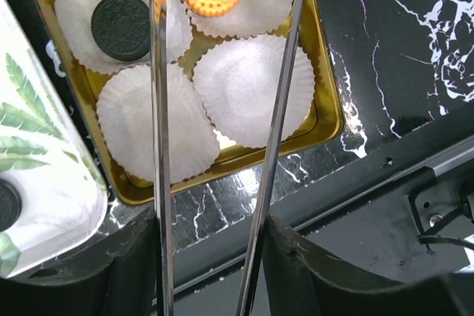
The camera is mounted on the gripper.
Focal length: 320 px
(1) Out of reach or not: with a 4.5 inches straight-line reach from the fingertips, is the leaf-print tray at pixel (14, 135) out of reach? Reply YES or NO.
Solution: YES
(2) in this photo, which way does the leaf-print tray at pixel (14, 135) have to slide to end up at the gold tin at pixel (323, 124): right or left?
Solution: Right
